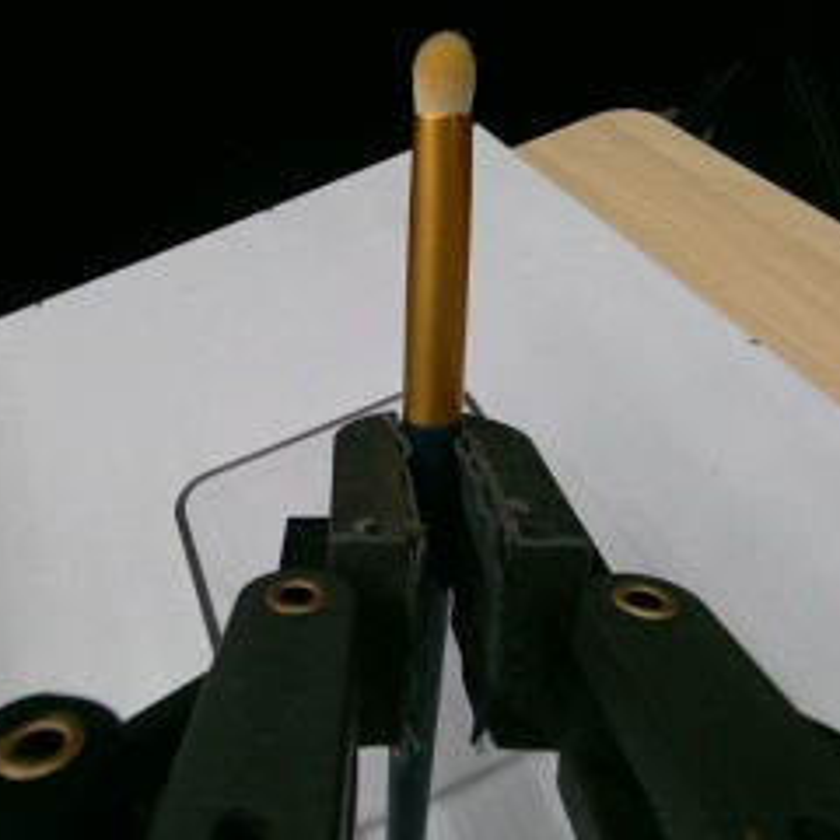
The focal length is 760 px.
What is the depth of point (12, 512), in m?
0.291
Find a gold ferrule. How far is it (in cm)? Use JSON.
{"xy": [439, 131], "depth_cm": 8.5}
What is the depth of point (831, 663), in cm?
20.4
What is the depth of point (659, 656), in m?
0.061
